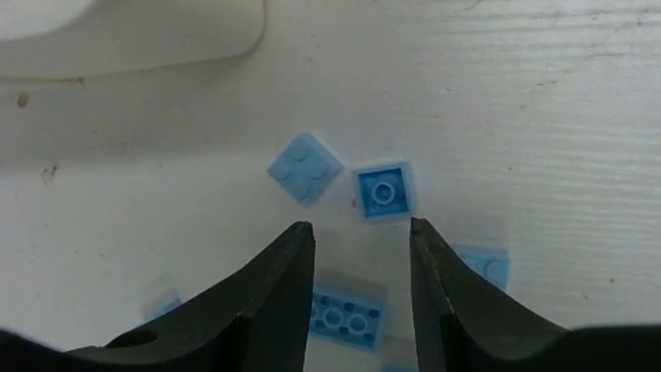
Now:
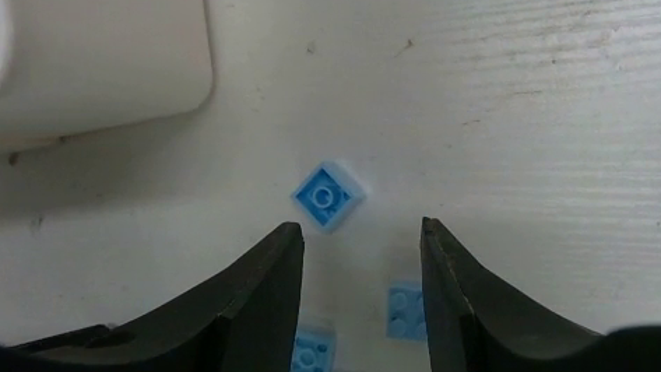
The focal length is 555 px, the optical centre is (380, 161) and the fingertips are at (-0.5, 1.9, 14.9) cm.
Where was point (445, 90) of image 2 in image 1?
[519, 47]
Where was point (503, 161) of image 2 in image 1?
[580, 125]
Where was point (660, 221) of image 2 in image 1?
out of view
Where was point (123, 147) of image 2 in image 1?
[155, 92]
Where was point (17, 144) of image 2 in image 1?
[30, 84]
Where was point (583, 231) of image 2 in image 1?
[656, 201]
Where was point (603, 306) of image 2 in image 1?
out of view
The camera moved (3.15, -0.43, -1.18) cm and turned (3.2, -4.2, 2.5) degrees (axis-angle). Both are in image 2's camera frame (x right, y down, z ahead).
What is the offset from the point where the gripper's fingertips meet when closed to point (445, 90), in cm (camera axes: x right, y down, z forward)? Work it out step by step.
Match in image 1: (519, 47)
Lens distortion: small
With the camera's turn undone = (519, 47) rotated by (-3.2, 4.2, -2.5) degrees = (557, 70)
Disparity in x = 557 - 445 = 112 px
Pixels from centre = 557 - 380 = 177 px
Depth = (focal length * move right - pixels from centre * move ahead) / disparity = (555 * 3.15 - 177 * (-1.18)) / 112 = (1748.25 - (-208.86)) / 112 = 1957.11 / 112 = 17.5 cm
Right of the camera = (x - centre x) * depth / focal length = (445 - 380) * 17.5 / 555 = 2.0 cm
Down from the camera = (y - centre y) * depth / focal length = (90 - 161) * 17.5 / 555 = -2.2 cm
Offset = (right, down, depth) - fingertips = (2.0, -2.2, 17.5) - (-0.5, 1.9, 14.9) = (2.5, -4.1, 2.6) cm
Between the fingers? no
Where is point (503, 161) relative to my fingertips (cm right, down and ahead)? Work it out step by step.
Match in image 1: (580, 125)
Lens distortion: small
With the camera's turn undone = (580, 125) rotated by (-3.2, 4.2, -2.5) degrees = (626, 146)
Disparity in x = 626 - 503 = 123 px
Pixels from centre = 626 - 380 = 246 px
Depth = (focal length * move right - pixels from centre * move ahead) / disparity = (555 * 3.15 - 246 * (-1.18)) / 123 = (1748.25 - (-290.28)) / 123 = 2038.53 / 123 = 16.6 cm
Right of the camera = (x - centre x) * depth / focal length = (503 - 380) * 16.6 / 555 = 3.7 cm
Down from the camera = (y - centre y) * depth / focal length = (161 - 161) * 16.6 / 555 = 0.0 cm
Offset = (right, down, depth) - fingertips = (3.7, 0.0, 16.6) - (-0.5, 1.9, 14.9) = (4.2, -1.9, 1.7) cm
Between the fingers? no
